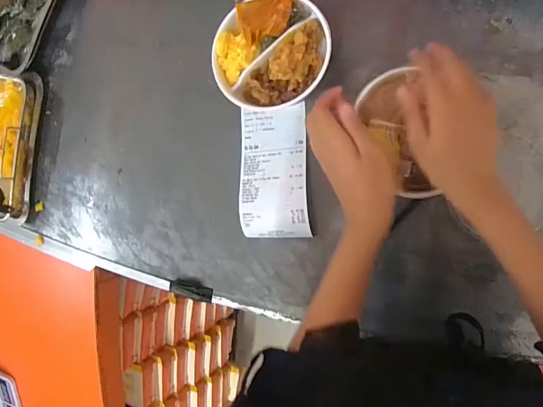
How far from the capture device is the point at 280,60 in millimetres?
413

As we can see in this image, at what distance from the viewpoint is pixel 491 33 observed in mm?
424

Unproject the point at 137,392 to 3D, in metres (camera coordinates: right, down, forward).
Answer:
(-0.318, 0.397, 0.841)

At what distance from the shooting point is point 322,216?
0.50 metres

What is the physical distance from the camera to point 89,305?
1.993 ft

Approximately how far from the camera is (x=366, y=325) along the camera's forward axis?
472 millimetres

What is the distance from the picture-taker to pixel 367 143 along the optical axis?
36.8 centimetres

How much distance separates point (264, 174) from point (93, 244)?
0.30 meters

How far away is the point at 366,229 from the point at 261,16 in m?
0.24

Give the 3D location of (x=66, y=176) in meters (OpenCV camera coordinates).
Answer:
(-0.322, -0.039, 0.604)

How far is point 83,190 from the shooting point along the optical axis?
0.60 m

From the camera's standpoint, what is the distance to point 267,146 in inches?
19.70

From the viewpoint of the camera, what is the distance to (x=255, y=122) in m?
0.51

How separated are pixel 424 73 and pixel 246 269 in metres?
0.31

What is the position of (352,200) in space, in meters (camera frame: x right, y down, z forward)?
(0.071, -0.003, 0.369)

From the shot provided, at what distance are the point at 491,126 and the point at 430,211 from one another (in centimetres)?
17.2

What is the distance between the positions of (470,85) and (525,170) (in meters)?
0.16
